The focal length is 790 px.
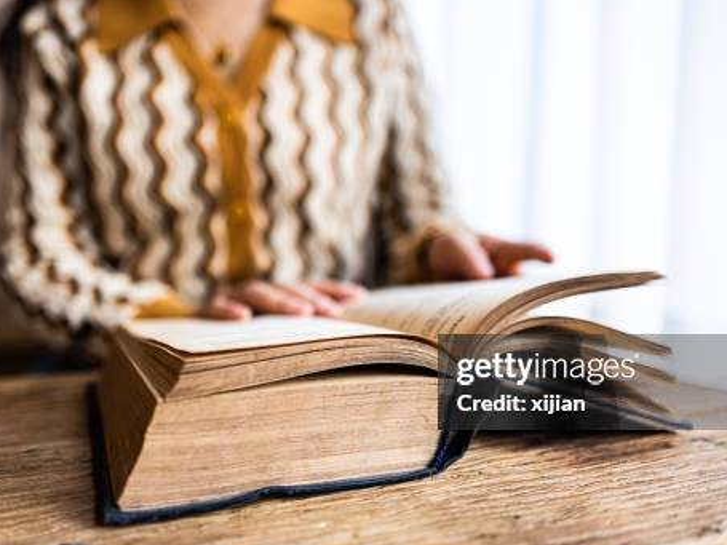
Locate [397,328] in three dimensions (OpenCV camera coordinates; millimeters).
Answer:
(21, 35, 503)

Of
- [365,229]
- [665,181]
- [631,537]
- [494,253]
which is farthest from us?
[365,229]

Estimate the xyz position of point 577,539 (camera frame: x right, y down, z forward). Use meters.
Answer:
(0.09, 0.11, 0.34)

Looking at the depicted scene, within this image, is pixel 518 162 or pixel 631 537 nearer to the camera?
pixel 631 537

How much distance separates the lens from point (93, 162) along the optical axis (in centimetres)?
92

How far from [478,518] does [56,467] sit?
0.78 feet

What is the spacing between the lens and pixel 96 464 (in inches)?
17.0

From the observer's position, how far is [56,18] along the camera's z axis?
36.4 inches

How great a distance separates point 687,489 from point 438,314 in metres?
0.17

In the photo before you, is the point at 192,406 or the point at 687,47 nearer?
the point at 192,406

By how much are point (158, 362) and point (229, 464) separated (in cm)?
8

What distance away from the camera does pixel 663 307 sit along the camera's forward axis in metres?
0.83

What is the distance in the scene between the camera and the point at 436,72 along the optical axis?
4.41 feet

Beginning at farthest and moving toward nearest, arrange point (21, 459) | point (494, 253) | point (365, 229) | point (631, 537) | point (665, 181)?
1. point (365, 229)
2. point (665, 181)
3. point (494, 253)
4. point (21, 459)
5. point (631, 537)

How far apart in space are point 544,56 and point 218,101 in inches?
17.6

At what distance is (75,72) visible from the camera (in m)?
0.91

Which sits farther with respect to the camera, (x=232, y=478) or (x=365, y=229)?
(x=365, y=229)

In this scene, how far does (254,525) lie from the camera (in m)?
0.36

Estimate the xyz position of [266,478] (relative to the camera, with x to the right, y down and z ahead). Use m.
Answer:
(-0.05, 0.10, 0.39)

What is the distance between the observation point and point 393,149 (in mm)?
1058

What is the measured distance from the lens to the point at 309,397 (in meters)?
0.39

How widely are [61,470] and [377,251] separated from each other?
71cm

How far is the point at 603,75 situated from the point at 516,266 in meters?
0.36
